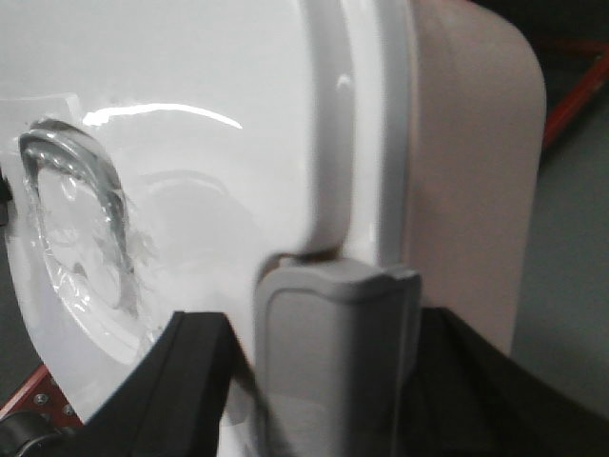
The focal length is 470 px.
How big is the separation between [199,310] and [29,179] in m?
0.142

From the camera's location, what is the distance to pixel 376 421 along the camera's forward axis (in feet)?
0.290

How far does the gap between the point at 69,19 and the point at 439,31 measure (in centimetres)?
11.1

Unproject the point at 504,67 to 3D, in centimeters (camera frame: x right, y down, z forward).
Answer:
(4.7, -3.4, 11.1)

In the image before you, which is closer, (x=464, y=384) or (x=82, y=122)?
(x=464, y=384)

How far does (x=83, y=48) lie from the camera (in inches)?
5.36

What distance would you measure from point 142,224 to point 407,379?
0.292ft

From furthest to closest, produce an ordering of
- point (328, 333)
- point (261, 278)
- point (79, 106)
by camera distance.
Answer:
point (79, 106)
point (261, 278)
point (328, 333)

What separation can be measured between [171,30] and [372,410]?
0.093 m

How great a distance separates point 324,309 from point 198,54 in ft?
0.210

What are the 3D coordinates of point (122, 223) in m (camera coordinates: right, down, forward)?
(-0.059, 0.003, 0.155)

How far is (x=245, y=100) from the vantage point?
9.9 cm

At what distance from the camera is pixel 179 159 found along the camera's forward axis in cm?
10.5

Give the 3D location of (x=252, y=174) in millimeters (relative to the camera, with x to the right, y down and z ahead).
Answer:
(-11, -8, 102)

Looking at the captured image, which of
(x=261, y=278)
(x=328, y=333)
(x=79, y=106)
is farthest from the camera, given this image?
(x=79, y=106)

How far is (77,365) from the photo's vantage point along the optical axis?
302 mm

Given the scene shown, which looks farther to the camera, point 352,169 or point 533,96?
point 533,96

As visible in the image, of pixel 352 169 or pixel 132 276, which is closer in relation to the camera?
pixel 352 169

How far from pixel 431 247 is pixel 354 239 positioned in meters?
0.020

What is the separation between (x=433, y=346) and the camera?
9.3cm

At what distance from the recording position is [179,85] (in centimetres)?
11.4

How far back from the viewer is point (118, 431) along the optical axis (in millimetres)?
69

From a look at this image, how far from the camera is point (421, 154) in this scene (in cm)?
9.4
